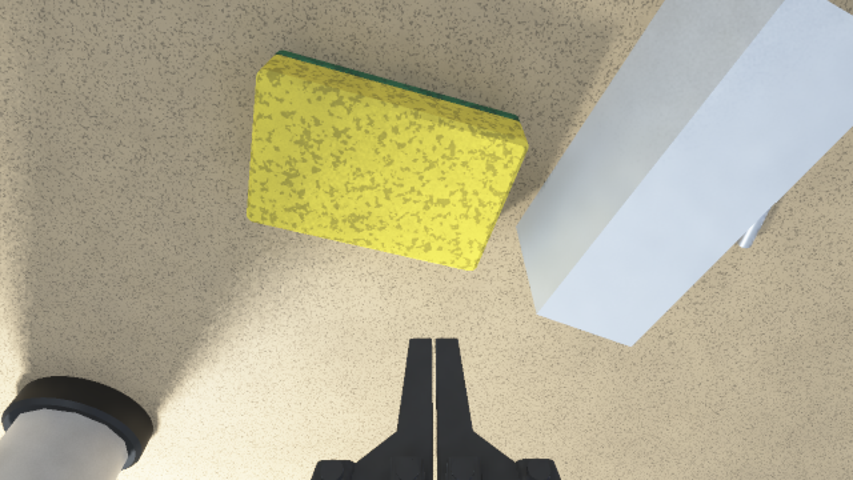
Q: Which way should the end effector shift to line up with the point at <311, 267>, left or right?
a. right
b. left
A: b. left
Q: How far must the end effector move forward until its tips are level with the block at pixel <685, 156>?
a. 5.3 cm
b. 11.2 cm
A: a. 5.3 cm
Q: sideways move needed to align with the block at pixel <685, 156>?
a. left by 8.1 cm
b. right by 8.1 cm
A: b. right by 8.1 cm
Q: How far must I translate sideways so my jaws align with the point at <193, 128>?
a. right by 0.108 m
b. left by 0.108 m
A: b. left by 0.108 m
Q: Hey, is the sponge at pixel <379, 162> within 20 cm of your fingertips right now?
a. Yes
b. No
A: a. Yes
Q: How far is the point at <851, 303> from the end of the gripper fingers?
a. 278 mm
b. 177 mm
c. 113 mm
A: a. 278 mm
